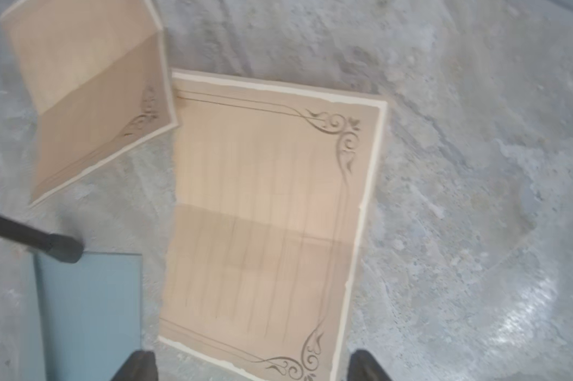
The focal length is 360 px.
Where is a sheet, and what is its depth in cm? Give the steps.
Position in the image: (276, 147)
Opposite edges: (174, 226), (357, 252)
Size in pixels = sqrt((357 - 174)^2 + (252 - 226)^2) = 185 px
True size: about 12.9 cm
Distance from the camera = focal length * true size / size in pixels = 360 * 12.9 / 185 = 25.1 cm
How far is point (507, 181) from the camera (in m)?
0.210
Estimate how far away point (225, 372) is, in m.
0.252
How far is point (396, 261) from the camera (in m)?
0.225
